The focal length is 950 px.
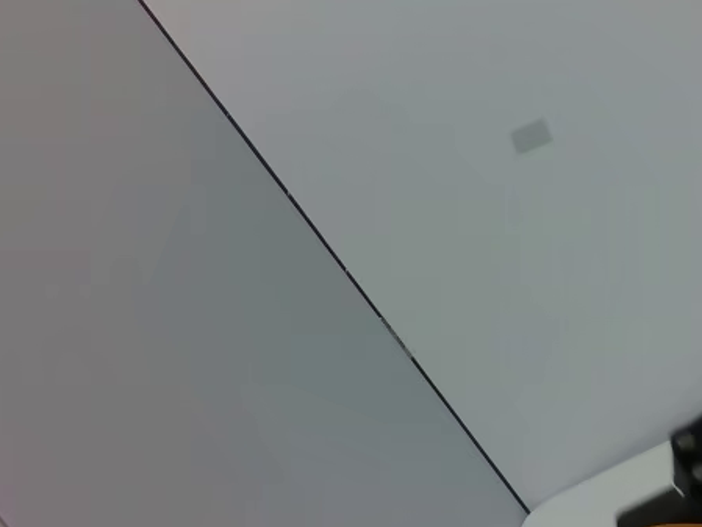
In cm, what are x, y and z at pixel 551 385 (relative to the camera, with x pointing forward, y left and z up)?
(80.1, -16.9, -10.3)

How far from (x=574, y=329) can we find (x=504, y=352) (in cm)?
6.4

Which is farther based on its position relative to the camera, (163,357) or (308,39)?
(308,39)

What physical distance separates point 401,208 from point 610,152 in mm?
179

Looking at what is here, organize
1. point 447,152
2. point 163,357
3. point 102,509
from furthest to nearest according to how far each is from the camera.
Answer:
1. point 447,152
2. point 163,357
3. point 102,509

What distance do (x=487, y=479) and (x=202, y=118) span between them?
0.392 metres

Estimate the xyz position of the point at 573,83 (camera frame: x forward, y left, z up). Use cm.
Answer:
(72.8, -17.0, 13.8)

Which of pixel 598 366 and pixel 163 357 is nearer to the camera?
pixel 163 357

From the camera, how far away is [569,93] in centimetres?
73.1

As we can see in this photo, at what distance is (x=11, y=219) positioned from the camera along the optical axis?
1.942ft

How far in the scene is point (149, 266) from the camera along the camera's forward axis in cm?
65.8

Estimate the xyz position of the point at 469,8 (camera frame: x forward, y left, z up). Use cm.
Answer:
(74.0, -9.2, 19.8)

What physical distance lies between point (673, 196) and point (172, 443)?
1.357 ft

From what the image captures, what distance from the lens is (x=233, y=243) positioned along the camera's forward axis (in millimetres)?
742

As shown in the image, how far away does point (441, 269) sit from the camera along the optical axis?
0.808 meters

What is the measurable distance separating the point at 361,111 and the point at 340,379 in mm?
223

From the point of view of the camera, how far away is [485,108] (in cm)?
75.7

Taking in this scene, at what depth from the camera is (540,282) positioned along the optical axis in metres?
0.781

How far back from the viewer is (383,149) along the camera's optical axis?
796mm

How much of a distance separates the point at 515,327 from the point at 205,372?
0.283 meters

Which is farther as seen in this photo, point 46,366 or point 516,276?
point 516,276

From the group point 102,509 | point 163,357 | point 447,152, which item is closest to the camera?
point 102,509

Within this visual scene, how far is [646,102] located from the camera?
71.4cm
